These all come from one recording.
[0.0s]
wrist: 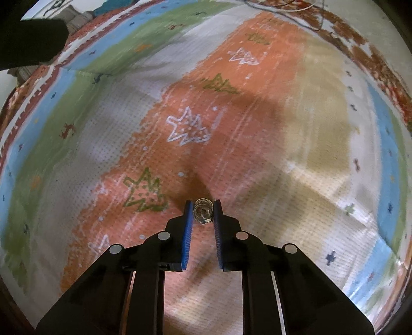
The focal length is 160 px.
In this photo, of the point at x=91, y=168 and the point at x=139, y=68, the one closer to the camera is the point at x=91, y=168.
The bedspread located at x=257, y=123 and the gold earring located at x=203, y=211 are 9.0 centimetres apart.
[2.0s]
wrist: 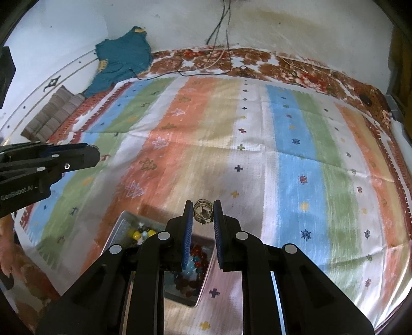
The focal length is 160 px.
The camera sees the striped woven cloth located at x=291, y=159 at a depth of 31.3 centimetres.
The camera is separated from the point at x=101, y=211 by 25.7 centimetres.
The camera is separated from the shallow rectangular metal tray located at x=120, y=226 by 19.3 centimetres.
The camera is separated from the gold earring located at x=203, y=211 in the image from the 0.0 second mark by 11.9 centimetres.
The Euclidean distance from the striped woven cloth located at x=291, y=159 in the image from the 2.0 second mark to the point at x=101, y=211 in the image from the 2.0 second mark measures 41.4 centimetres.
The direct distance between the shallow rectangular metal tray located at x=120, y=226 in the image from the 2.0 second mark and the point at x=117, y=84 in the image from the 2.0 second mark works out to 78.1 centimetres.
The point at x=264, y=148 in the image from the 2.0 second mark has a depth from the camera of 33.6 centimetres.
